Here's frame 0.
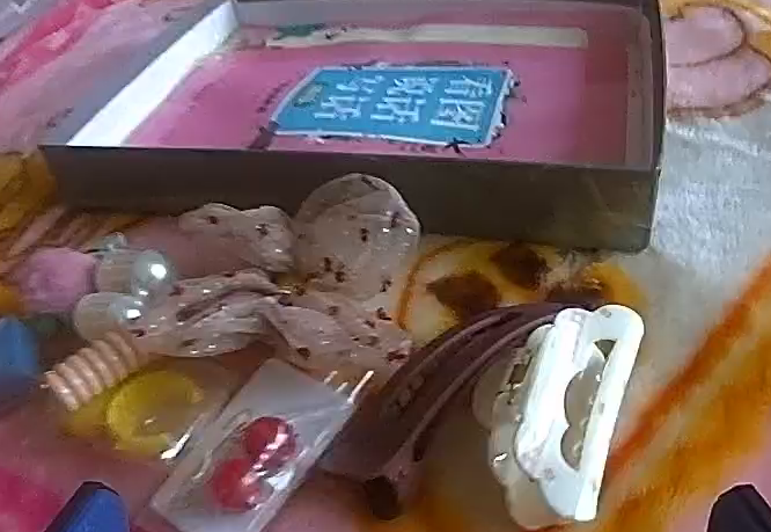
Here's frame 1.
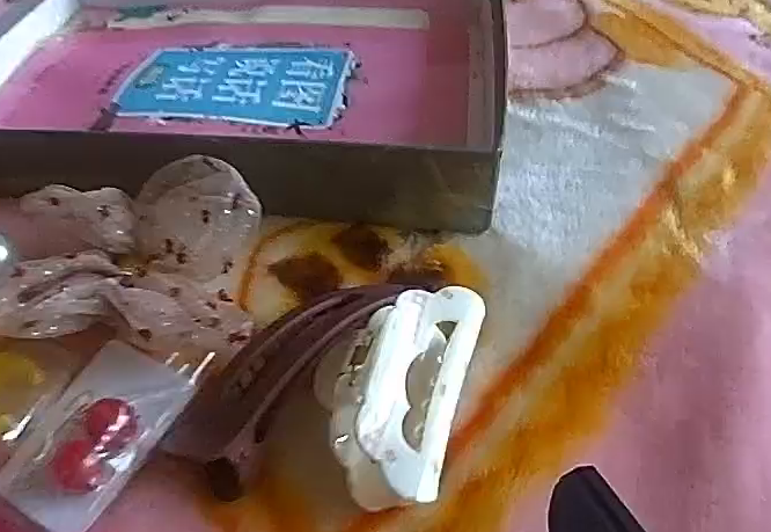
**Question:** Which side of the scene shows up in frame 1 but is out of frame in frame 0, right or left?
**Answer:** Right

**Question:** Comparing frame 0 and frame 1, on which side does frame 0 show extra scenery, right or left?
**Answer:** Left

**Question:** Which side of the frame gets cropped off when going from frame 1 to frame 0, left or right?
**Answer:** Right

